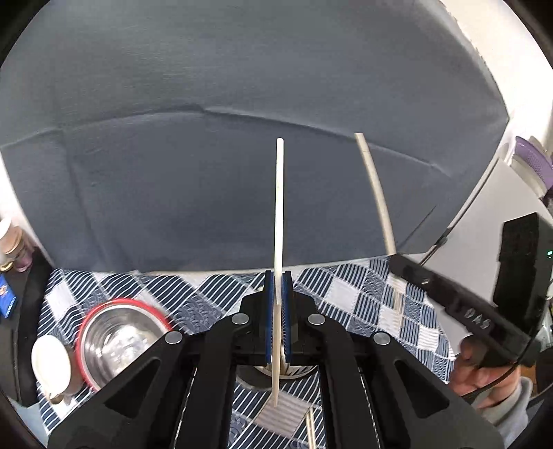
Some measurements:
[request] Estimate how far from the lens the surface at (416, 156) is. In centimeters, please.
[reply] 31.6 cm
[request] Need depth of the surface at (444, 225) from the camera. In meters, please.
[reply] 0.574 m
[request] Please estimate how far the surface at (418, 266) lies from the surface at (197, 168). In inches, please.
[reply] 10.2 in
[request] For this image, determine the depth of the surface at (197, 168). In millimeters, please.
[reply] 245 mm
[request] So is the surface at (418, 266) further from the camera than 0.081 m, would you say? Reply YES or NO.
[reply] YES
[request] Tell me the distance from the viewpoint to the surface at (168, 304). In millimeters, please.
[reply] 344 mm
